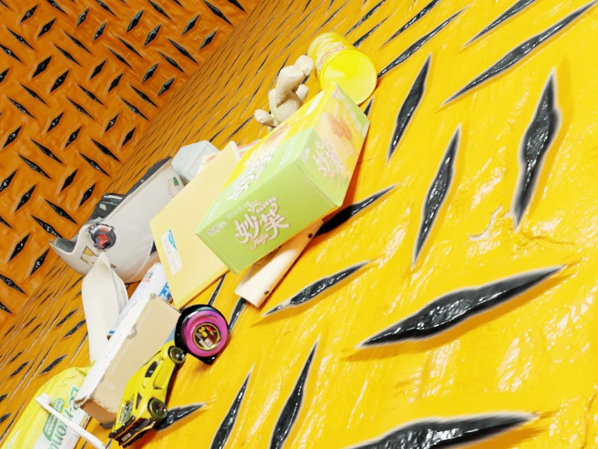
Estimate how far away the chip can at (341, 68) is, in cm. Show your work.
Edge pixels: (309, 44), (372, 94)
Actual size across the view ≈ 11.0 cm
Size in pixels = sqrt((372 - 309)^2 + (94 - 44)^2) = 80 px
Focal length ≈ 770 px
Depth = focal length * actual size / size in pixels = 770 * 11.0 / 80 = 105.9 cm
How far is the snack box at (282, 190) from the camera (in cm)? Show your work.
Edge pixels: (208, 247), (366, 116)
Actual size across the view ≈ 23.1 cm
Size in pixels = sqrt((366 - 208)^2 + (247 - 116)^2) = 205 px
Depth = focal length * actual size / size in pixels = 770 * 23.1 / 205 = 86.8 cm
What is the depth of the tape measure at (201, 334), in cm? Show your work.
Edge pixels: (178, 318), (227, 345)
Actual size across the view ≈ 6.0 cm
Size in pixels = sqrt((227 - 178)^2 + (345 - 318)^2) = 56 px
Depth = focal length * actual size / size in pixels = 770 * 6.0 / 56 = 82.5 cm
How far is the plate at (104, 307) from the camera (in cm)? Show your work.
Edge pixels: (105, 252), (91, 361)
Actual size across the view ≈ 17.5 cm
Size in pixels = sqrt((105 - 91)^2 + (361 - 252)^2) = 110 px
Depth = focal length * actual size / size in pixels = 770 * 17.5 / 110 = 122.5 cm
